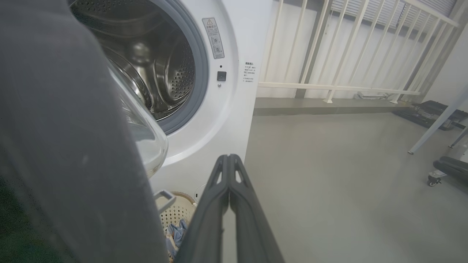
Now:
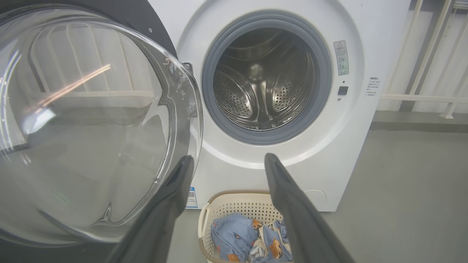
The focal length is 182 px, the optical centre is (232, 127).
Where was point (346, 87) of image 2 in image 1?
[224, 73]
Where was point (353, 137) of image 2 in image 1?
[238, 124]
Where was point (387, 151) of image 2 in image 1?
[284, 133]
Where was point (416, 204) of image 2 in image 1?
[304, 177]
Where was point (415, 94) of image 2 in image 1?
[305, 82]
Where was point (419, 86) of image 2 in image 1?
[307, 75]
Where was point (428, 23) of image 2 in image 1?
[313, 22]
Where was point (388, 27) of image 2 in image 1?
[257, 8]
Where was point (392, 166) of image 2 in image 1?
[287, 146]
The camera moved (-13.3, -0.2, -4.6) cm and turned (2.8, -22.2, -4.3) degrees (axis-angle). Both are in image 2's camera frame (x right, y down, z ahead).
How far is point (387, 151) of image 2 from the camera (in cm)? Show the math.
Same point in image 1: (284, 133)
Lens distortion: too large to triangulate
Depth ≈ 102.5 cm
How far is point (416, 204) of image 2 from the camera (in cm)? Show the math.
Same point in image 1: (304, 177)
Lens distortion: too large to triangulate
Depth ≈ 68.1 cm
